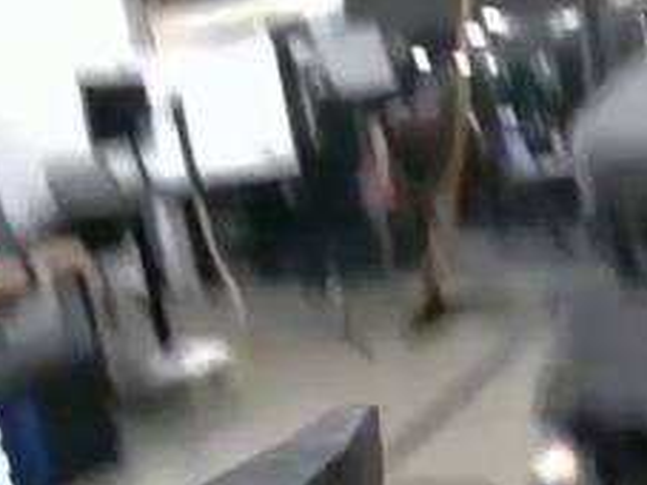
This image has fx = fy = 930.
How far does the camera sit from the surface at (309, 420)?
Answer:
3.85 meters
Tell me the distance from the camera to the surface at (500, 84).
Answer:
4.87 meters
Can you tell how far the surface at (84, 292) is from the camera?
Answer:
4.08 meters
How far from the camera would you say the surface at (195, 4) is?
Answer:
5.40 meters
